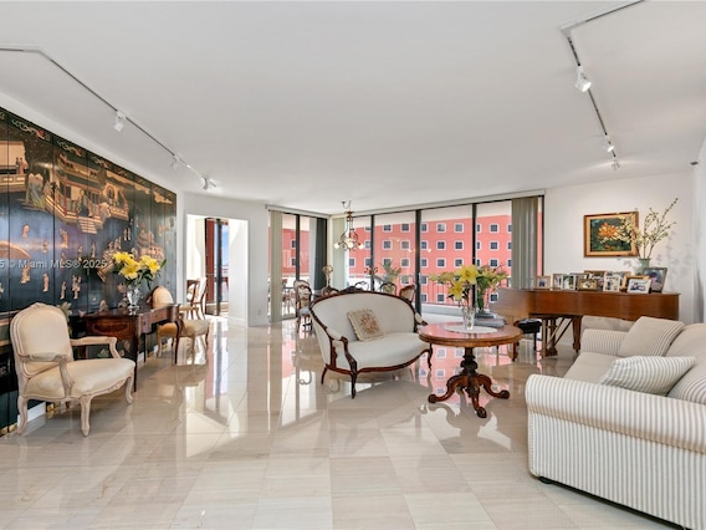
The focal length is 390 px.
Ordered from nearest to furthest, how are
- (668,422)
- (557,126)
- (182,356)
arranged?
(668,422) < (557,126) < (182,356)

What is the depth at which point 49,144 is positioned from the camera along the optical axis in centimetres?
367

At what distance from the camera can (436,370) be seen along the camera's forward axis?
5.08 metres

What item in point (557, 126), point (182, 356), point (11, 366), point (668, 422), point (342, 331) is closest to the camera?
point (668, 422)

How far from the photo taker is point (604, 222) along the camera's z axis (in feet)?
21.2

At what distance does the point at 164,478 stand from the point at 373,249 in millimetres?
8123

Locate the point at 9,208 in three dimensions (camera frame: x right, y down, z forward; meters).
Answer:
(-2.87, -0.47, 3.16)

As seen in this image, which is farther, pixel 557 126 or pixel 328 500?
pixel 557 126

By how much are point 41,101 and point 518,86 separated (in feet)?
13.1

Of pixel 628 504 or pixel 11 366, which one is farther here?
pixel 11 366

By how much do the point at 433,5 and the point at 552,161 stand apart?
3.87m

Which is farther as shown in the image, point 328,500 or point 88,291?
point 88,291

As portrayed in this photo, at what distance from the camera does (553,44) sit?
98.3 inches

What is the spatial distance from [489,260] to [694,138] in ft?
13.6

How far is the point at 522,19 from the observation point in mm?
2237

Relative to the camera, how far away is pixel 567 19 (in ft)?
7.37

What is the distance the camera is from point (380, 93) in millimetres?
3166

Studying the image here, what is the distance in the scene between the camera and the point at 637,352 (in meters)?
3.52

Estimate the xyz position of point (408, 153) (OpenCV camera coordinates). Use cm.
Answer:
(69, -140, 488)

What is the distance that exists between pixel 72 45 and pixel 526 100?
3.38m

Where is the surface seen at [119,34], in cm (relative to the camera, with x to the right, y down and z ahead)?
(-141, -140, 231)

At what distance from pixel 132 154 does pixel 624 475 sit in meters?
5.71

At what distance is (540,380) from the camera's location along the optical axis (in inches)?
94.7
